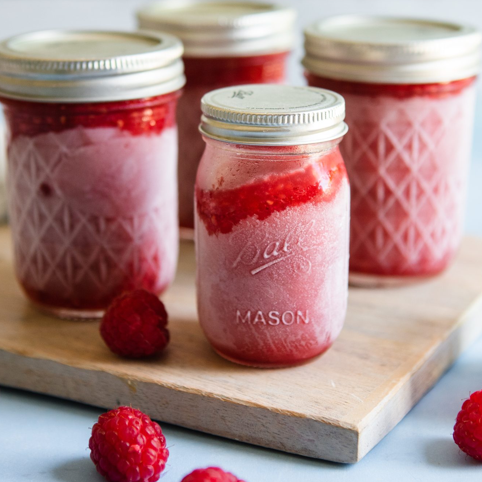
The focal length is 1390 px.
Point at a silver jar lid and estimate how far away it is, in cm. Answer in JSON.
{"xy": [87, 66], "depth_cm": 50.2}
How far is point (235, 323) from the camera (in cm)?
49.0
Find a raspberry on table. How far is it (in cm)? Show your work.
Pixel: (128, 448)
Endpoints: (101, 414), (155, 481)
Apparent size = sqrt((155 - 101)^2 + (481 - 414)^2) = 86 px
Physical size: about 2.8 cm
Distance from the camera = focal length * physical size / apparent size = 1390 * 2.8 / 86 = 45.3 cm
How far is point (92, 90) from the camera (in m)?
0.51
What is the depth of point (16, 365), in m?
0.52
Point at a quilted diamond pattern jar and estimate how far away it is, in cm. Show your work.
Pixel: (91, 163)
Endpoints: (88, 33), (93, 317)
Apparent size = sqrt((93 - 88)^2 + (317 - 33)^2) = 284 px
Physical size: about 10.6 cm
Distance from the camera = focal length * physical size / apparent size = 1390 * 10.6 / 284 = 51.9 cm
